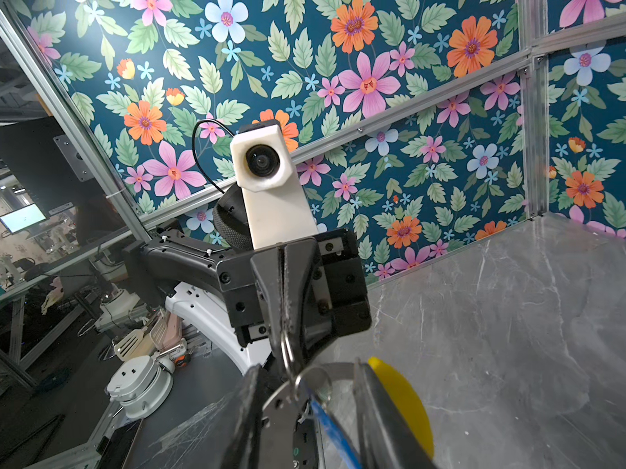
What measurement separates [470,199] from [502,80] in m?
0.29

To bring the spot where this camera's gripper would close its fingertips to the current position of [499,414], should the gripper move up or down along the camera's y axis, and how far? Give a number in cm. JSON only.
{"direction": "down", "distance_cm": 20.5}

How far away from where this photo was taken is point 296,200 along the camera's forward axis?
0.663 ft

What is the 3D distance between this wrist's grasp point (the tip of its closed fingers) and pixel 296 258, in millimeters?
77

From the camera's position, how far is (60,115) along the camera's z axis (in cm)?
53.8

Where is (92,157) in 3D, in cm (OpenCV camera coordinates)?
(-49.6, -16.3, 57.7)

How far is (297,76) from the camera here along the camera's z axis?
0.60 m

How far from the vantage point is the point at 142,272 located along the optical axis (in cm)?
40.0

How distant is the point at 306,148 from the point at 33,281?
78.2 centimetres

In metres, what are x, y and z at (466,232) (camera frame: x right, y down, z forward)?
(0.463, -0.006, 0.805)

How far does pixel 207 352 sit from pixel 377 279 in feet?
1.78

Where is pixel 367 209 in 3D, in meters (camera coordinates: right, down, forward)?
(0.154, -0.067, 0.745)

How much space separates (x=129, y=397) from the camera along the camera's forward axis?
2.046ft

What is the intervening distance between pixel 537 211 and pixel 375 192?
18.89 inches

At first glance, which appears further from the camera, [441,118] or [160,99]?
[441,118]

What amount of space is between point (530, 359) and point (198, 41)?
846 millimetres

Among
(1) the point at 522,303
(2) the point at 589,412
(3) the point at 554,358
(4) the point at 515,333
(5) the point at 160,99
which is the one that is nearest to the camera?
(2) the point at 589,412

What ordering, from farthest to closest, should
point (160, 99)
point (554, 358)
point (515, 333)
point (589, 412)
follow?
point (160, 99) > point (515, 333) > point (554, 358) > point (589, 412)

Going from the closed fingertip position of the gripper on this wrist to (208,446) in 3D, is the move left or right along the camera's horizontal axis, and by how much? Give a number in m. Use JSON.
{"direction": "left", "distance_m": 0.021}

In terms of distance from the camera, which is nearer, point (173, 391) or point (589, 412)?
point (589, 412)

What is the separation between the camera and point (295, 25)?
0.56 metres

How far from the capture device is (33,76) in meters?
0.51

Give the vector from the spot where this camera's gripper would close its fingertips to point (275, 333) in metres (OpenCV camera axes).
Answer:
(-0.014, -0.005, 0.025)

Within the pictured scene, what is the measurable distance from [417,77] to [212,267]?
0.62 m

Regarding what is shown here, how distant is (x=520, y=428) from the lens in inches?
15.23

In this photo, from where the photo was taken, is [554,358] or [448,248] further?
[448,248]

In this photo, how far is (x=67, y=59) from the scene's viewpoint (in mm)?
526
